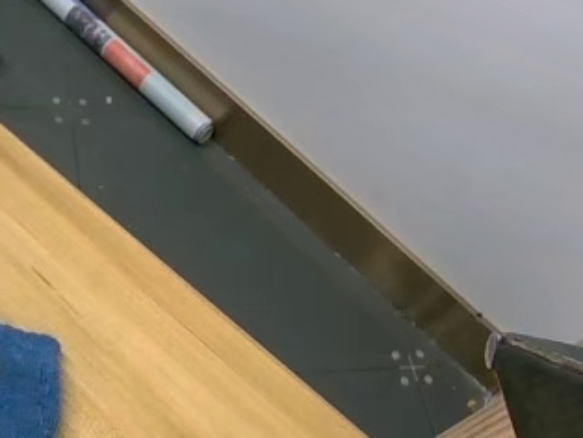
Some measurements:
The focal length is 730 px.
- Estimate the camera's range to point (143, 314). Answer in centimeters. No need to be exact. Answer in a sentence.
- The range from the camera to point (143, 314) is 27 cm.
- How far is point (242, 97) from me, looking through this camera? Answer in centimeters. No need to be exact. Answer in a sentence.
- The estimated depth of point (242, 97) from the camera is 123 cm.
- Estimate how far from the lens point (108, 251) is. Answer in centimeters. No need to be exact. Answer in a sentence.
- Seen from the camera, point (108, 251) lies at a depth of 28 cm.
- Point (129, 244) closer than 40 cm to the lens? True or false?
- True.
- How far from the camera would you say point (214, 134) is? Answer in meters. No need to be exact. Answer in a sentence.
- In camera coordinates, point (214, 134) has a depth of 1.28 m.
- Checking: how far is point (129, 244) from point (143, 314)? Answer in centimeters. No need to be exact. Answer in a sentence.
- The distance separating point (129, 244) and point (143, 314) is roughly 3 cm.
